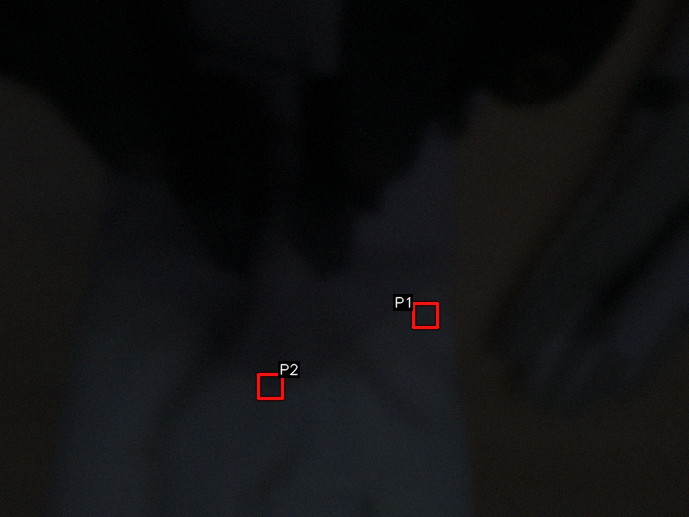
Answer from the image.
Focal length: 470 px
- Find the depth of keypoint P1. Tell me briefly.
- Maybe 11.6 centimetres.
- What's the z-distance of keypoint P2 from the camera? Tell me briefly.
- About 9.7 centimetres from the camera.
